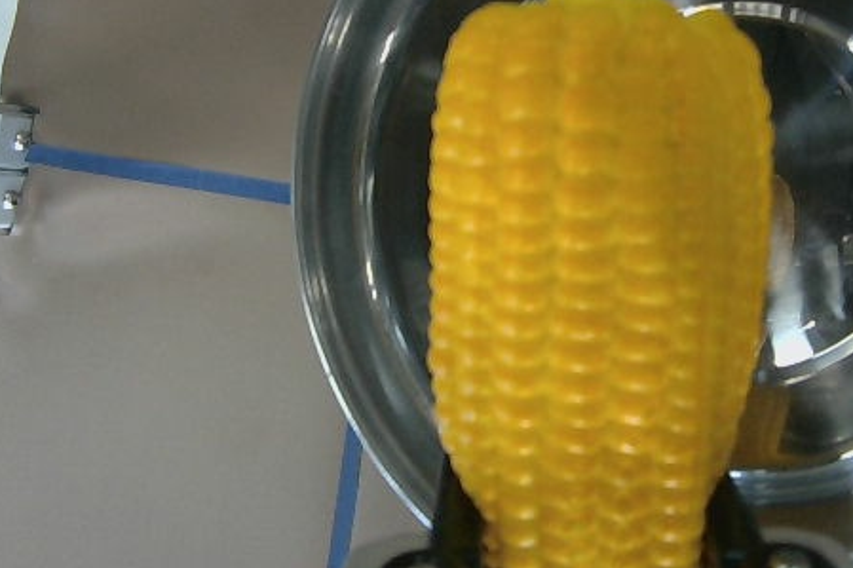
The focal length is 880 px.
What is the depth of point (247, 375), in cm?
41.7
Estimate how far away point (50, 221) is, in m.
0.46
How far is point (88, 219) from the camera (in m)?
0.45
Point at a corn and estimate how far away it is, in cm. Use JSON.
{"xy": [603, 173], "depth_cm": 11.5}
